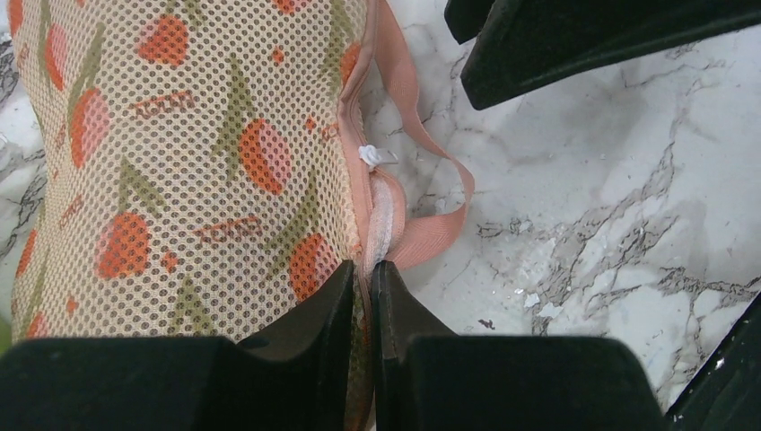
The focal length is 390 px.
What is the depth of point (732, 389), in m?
0.19
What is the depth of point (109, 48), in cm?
14.2
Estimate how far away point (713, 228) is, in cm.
20.4
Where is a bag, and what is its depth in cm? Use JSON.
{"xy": [217, 195], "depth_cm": 13.8}
